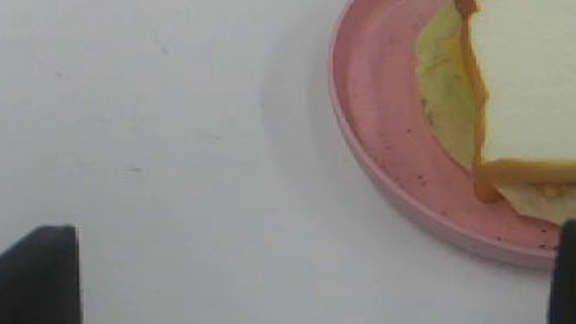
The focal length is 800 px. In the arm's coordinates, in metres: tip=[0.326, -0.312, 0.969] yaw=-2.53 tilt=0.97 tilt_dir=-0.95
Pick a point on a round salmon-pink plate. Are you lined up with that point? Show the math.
Round salmon-pink plate: at (374, 87)
Spot straight below the gripper: below the picture
Error right in the picture ≈ 0.037 m
Error up in the picture ≈ 0.192 m
Picture right, in the arm's axes = (cos(yaw), sin(yaw)) = (cos(-2.53), sin(-2.53)) = (-0.819, -0.574)
Picture up, in the arm's axes = (-sin(yaw), cos(yaw)) = (0.574, -0.819)
Move = error right * picture right + error up * picture up = 0.037 * (-0.819, -0.574) + 0.192 * (0.574, -0.819) = (0.080, -0.178) m
Target = tip + move = (0.326, -0.312) + (0.080, -0.178) = (0.406, -0.490) m
Distance to move = sqrt(0.080^2 + (-0.178)^2) = 0.195 m
Lined up (within 0.02 m)? 0.195 >= 0.02, so no
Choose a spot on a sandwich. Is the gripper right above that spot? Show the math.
Sandwich: at (560, 91)
Spot straight below the gripper: below the picture
Error right in the picture ≈ 0.117 m
Error up in the picture ≈ 0.160 m
Picture right, in the arm's axes = (cos(yaw), sin(yaw)) = (cos(-2.53), sin(-2.53)) = (-0.819, -0.574)
Picture up, in the arm's axes = (-sin(yaw), cos(yaw)) = (0.574, -0.819)
Move = error right * picture right + error up * picture up = 0.117 * (-0.819, -0.574) + 0.160 * (0.574, -0.819) = (-0.004, -0.198) m
Target = tip + move = (0.326, -0.312) + (-0.004, -0.198) = (0.322, -0.510) m
Distance to move = sqrt((-0.004)^2 + (-0.198)^2) = 0.198 m
Lined up (within 0.02 m)? 0.198 >= 0.02, so no
